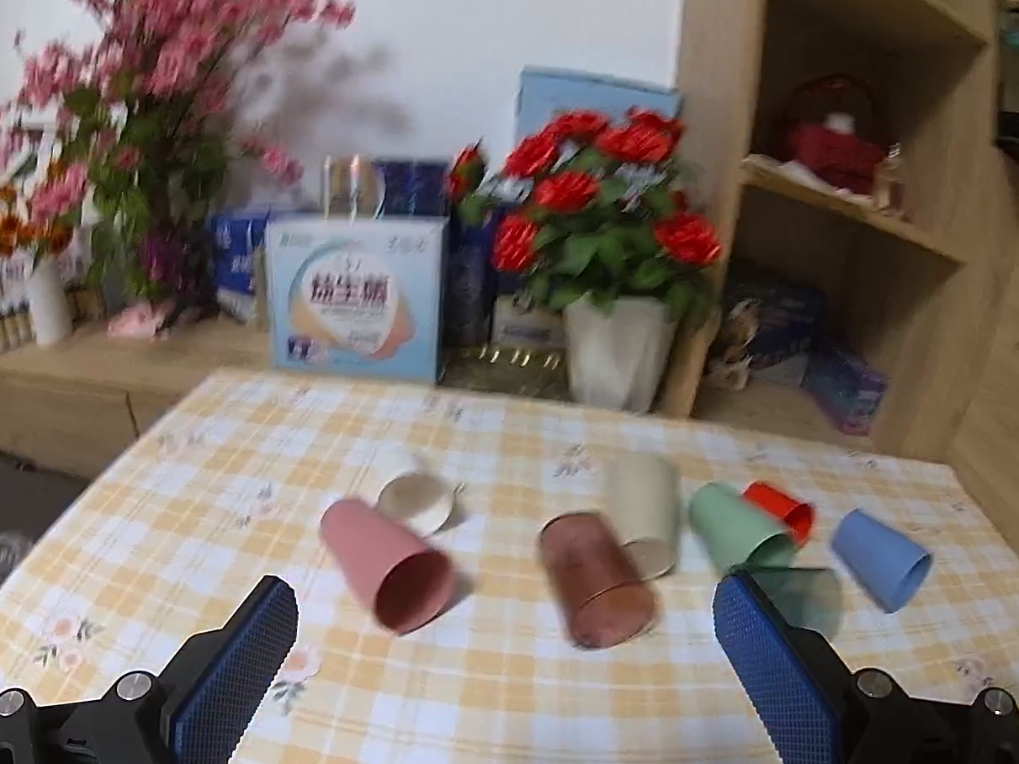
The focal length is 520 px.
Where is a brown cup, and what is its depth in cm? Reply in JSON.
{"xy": [606, 603], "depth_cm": 33.3}
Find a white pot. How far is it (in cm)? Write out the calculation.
Pixel: (615, 352)
Endpoints: (568, 352), (668, 355)
Size in pixels = sqrt((668 - 568)^2 + (355 - 352)^2) = 100 px
True size: about 13.7 cm
Depth = focal length * true size / size in pixels = 520 * 13.7 / 100 = 71.2 cm
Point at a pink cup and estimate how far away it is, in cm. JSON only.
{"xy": [390, 546], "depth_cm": 34.1}
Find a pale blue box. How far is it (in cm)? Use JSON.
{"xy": [353, 288], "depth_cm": 72.4}
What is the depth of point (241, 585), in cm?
37.2
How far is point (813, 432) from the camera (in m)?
0.77
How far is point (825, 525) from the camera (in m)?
0.51
